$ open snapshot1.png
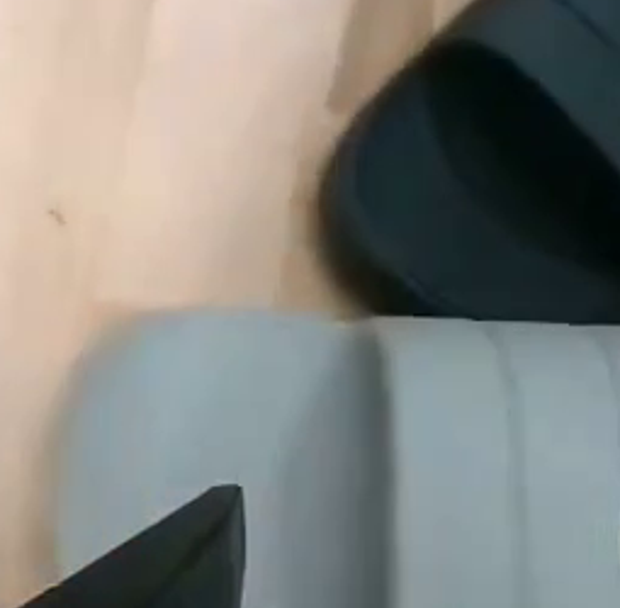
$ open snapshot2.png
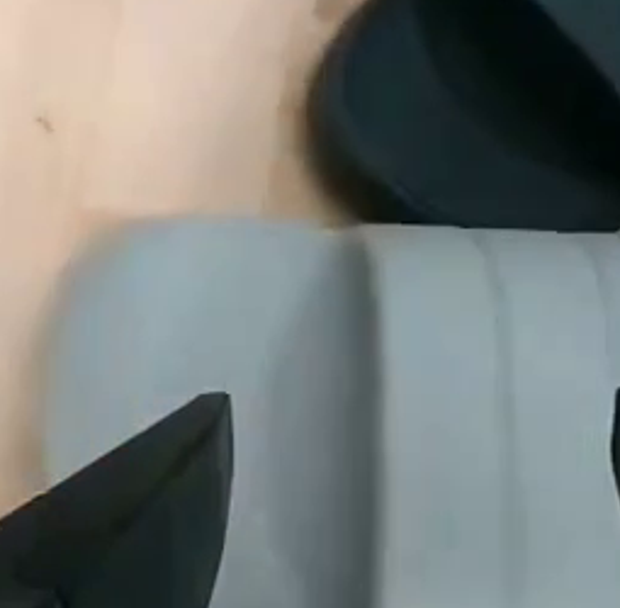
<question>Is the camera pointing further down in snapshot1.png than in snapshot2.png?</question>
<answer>no</answer>
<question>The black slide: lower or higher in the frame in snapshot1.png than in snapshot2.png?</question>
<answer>lower</answer>
